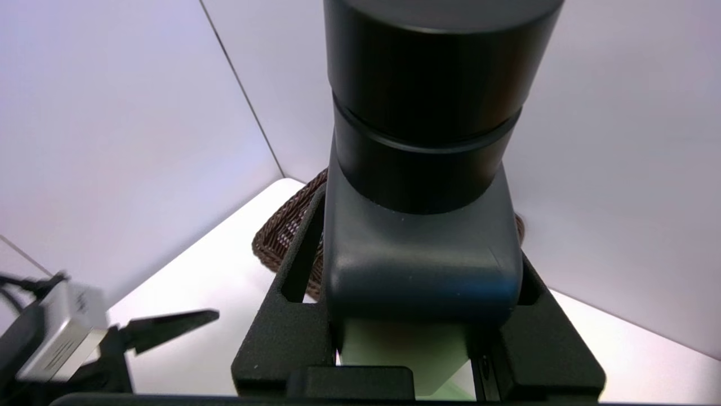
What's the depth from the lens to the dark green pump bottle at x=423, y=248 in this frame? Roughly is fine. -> 7 cm from the camera.
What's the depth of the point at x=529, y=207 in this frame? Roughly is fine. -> 38 cm from the camera.
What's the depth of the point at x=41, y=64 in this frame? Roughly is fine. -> 45 cm from the camera.
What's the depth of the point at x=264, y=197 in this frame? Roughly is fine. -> 73 cm from the camera.
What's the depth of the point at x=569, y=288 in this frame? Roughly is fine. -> 41 cm from the camera.
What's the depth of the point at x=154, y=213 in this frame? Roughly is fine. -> 61 cm from the camera.
